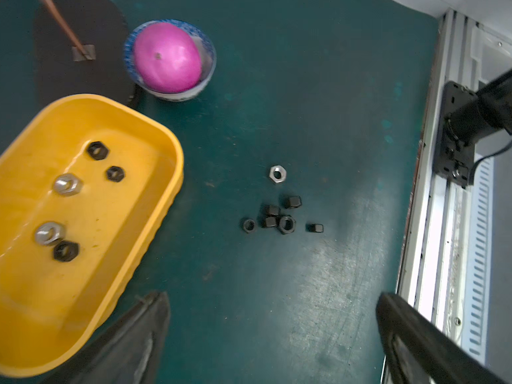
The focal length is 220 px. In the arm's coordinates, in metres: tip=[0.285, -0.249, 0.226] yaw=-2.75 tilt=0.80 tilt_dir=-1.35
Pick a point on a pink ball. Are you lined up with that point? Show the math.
Pink ball: at (167, 57)
Spot straight below the gripper: (246, 272)
Error right in the picture ~ -0.108 m
Error up in the picture ~ 0.235 m
Picture right, in the arm's axes = (cos(yaw), sin(yaw)) = (cos(-2.75), sin(-2.75)) = (-0.924, -0.382)
Picture up, in the arm's axes = (-sin(yaw), cos(yaw)) = (0.382, -0.924)
Move = error right * picture right + error up * picture up = -0.108 * (-0.924, -0.382) + 0.235 * (0.382, -0.924) = (0.190, -0.176) m
New position = tip + move = (0.285, -0.249) + (0.190, -0.176) = (0.475, -0.425) m
Distance to move = sqrt(0.190**2 + (-0.176)**2) = 0.259 m
Lined up (within 0.02 m)? 0.259 >= 0.02, so no
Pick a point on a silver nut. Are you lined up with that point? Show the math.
Silver nut: at (67, 184)
Spot straight below the gripper: (246, 272)
Error right in the picture ~ -0.226 m
Error up in the picture ~ 0.100 m
Picture right, in the arm's axes = (cos(yaw), sin(yaw)) = (cos(-2.75), sin(-2.75)) = (-0.924, -0.382)
Picture up, in the arm's axes = (-sin(yaw), cos(yaw)) = (0.382, -0.924)
Move = error right * picture right + error up * picture up = -0.226 * (-0.924, -0.382) + 0.100 * (0.382, -0.924) = (0.247, -0.006) m
New position = tip + move = (0.285, -0.249) + (0.247, -0.006) = (0.532, -0.255) m
Distance to move = sqrt(0.247**2 + (-0.006)**2) = 0.247 m
Lined up (within 0.02 m)? 0.247 >= 0.02, so no
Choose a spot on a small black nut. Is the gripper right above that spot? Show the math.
Small black nut: at (116, 173)
Spot straight below the gripper: (246, 272)
Error right in the picture ~ -0.176 m
Error up in the picture ~ 0.117 m
Picture right, in the arm's axes = (cos(yaw), sin(yaw)) = (cos(-2.75), sin(-2.75)) = (-0.924, -0.382)
Picture up, in the arm's axes = (-sin(yaw), cos(yaw)) = (0.382, -0.924)
Move = error right * picture right + error up * picture up = -0.176 * (-0.924, -0.382) + 0.117 * (0.382, -0.924) = (0.207, -0.041) m
New position = tip + move = (0.285, -0.249) + (0.207, -0.041) = (0.492, -0.290) m
Distance to move = sqrt(0.207**2 + (-0.041)**2) = 0.211 m
Lined up (within 0.02 m)? 0.211 >= 0.02, so no
